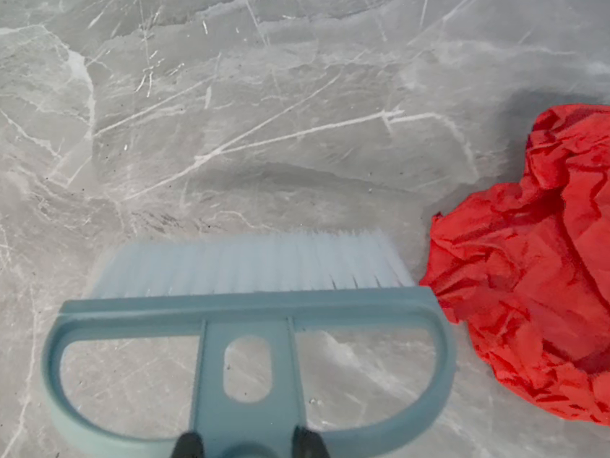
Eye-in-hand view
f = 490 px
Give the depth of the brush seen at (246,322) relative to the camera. 119 mm
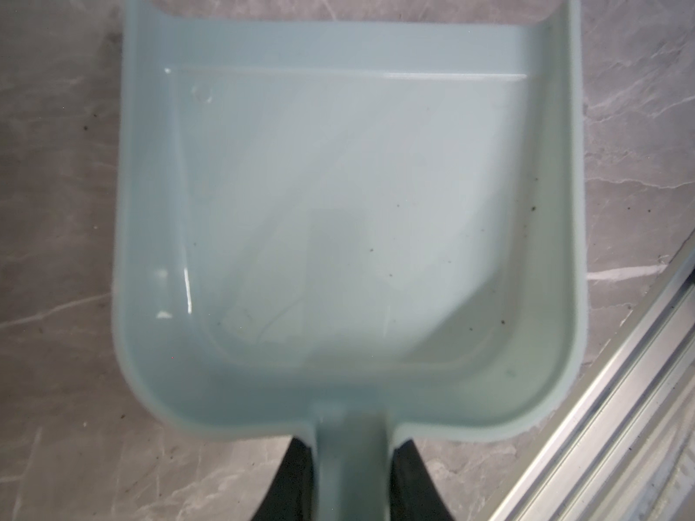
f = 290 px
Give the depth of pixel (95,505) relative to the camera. 130 mm
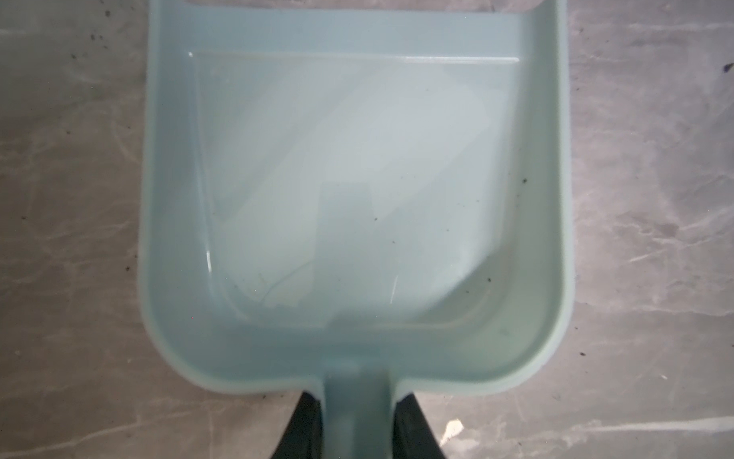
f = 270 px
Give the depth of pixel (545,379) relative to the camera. 128 mm
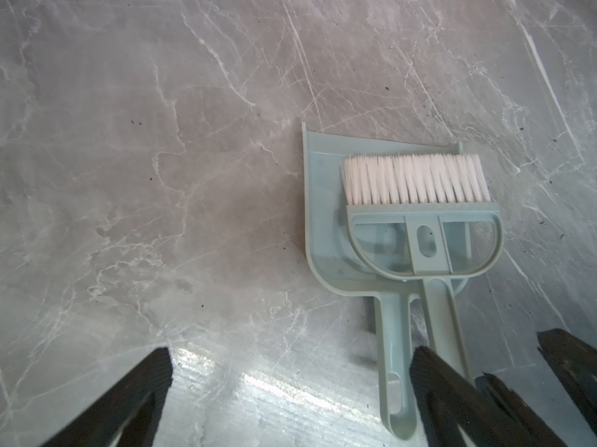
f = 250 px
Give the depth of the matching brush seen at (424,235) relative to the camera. 187 mm
